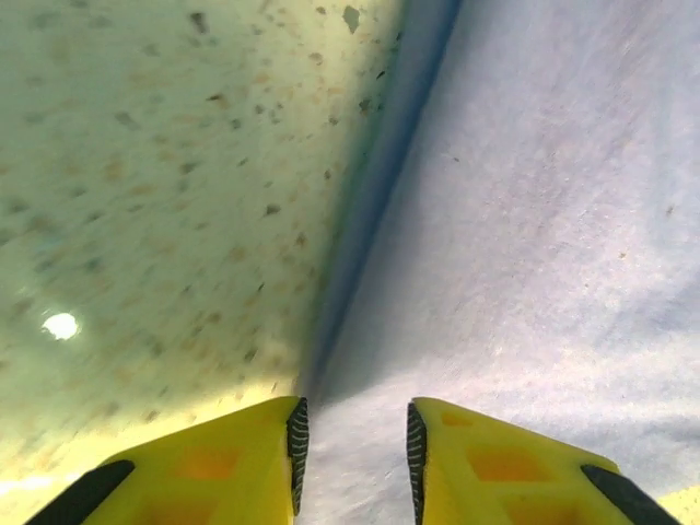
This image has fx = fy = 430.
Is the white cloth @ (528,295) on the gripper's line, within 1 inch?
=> No.
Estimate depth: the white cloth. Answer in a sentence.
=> The camera sees the white cloth at a depth of 4.7 inches.
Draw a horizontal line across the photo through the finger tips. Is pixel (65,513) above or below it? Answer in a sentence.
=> In the photo, pixel (65,513) is below the finger tips.
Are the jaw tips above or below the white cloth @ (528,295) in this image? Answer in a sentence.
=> The jaw tips appear below the white cloth @ (528,295) in the image.
